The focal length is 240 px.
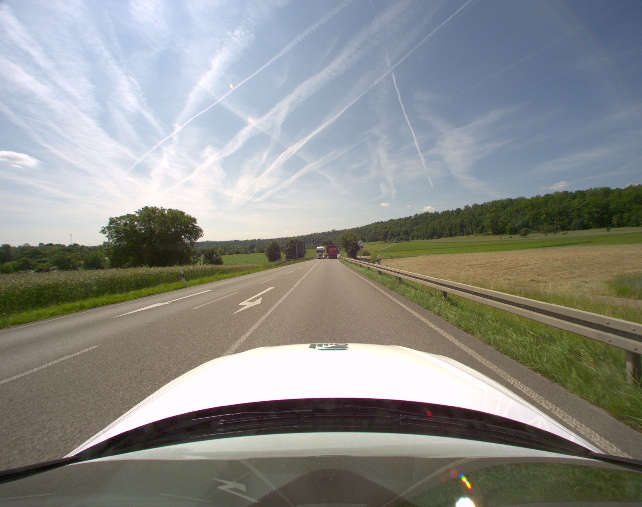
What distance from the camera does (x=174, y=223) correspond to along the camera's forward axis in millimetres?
54491

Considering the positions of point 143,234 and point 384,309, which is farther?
point 143,234

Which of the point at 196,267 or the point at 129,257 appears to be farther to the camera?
the point at 129,257

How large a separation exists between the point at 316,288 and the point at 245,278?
28.0 feet

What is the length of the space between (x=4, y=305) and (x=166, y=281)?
7240 millimetres

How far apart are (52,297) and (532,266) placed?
50.7 m

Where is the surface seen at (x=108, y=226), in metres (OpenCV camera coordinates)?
(-45.83, -5.31, 50.76)

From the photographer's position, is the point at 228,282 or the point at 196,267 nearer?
the point at 228,282

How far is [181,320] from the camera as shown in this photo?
5748 mm

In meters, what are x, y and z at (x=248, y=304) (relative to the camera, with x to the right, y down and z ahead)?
(-2.38, 1.58, 7.37)

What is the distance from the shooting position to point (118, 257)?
157 ft

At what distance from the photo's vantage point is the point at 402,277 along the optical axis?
11135 mm

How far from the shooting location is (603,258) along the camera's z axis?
4001 cm

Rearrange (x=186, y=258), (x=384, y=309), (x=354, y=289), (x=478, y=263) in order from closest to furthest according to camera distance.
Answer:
(x=384, y=309), (x=354, y=289), (x=478, y=263), (x=186, y=258)

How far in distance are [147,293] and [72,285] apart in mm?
2538

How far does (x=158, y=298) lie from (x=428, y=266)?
56.6 metres

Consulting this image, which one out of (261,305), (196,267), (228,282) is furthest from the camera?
(196,267)

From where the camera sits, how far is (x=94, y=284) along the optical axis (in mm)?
10636

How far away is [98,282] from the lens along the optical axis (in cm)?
1091

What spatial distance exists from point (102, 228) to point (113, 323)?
62.7m

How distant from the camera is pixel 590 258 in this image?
4226cm

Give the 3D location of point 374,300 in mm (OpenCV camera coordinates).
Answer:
(1551, 1495, 7554)

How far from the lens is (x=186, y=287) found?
43.3 feet
